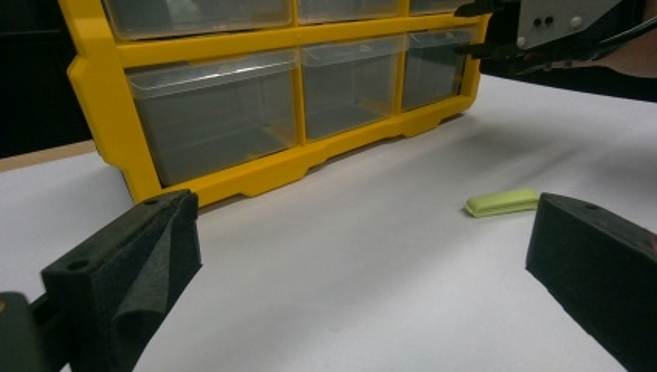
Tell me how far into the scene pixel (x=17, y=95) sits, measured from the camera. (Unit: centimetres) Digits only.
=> 89.5
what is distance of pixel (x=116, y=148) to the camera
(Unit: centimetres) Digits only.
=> 19.4
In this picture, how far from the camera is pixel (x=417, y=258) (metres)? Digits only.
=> 0.206
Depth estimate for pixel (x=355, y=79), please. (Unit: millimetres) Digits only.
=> 303
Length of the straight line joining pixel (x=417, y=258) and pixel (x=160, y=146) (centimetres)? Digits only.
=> 17.9
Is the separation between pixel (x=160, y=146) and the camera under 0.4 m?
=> yes
